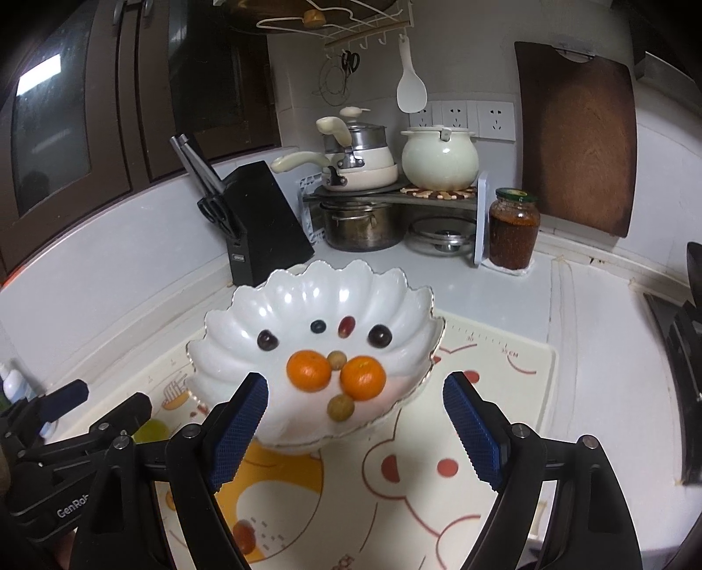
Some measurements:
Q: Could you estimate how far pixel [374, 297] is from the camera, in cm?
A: Roughly 37.1 centimeters.
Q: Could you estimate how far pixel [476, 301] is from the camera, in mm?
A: Pixel [476, 301] sits about 397 millimeters away.
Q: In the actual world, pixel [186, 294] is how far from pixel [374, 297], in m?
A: About 0.374 meters.
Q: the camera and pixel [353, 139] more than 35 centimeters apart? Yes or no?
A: yes
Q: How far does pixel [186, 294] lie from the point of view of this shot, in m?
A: Estimated at 0.466 meters.
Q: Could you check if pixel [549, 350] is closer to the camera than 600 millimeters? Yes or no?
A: yes
